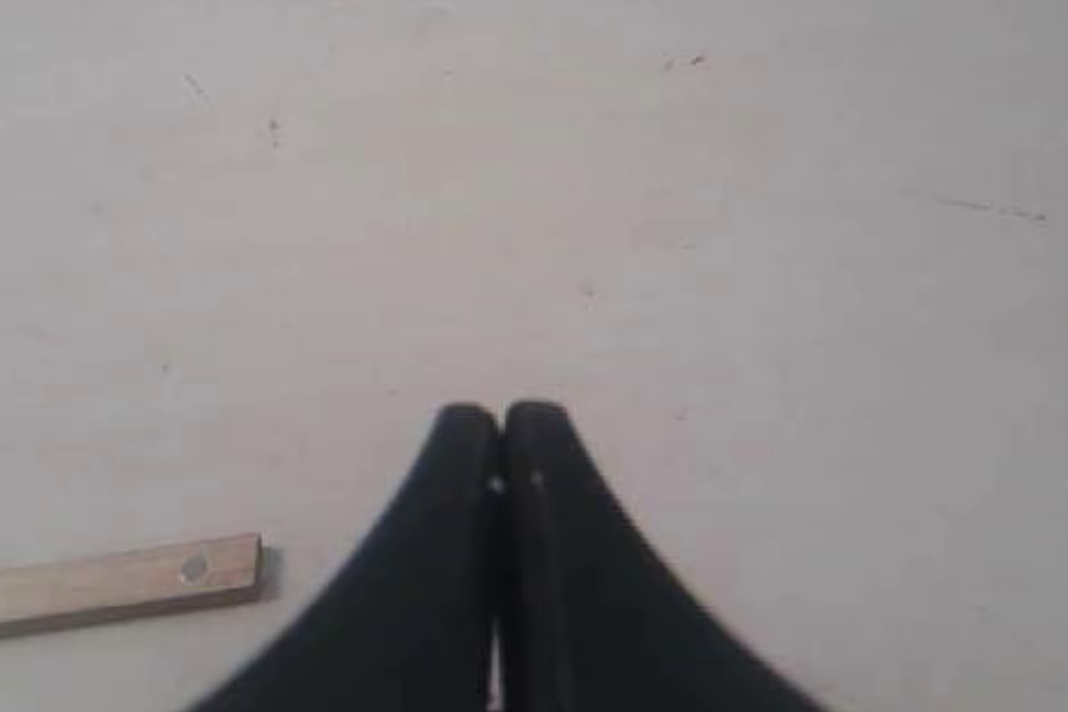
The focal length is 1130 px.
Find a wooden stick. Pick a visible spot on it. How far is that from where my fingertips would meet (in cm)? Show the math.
Where the fingertips would meet: at (504, 492), depth ≈ 12.0 cm
Wooden stick: at (214, 570), depth ≈ 32.4 cm
Forward = object depth - fingertip depth = 32.4 - 12.0 = 20.4 cm
Right of the fingertips ≈ -8.3 cm
Down from the fingertips ≈ 7.6 cm
Straight-line distance = √(forward² + right² + down²) = √(20.4² + (-8.3)² + 7.6²) = 23.3 cm
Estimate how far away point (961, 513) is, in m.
0.325
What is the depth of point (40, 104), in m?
0.567
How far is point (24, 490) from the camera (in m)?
0.362
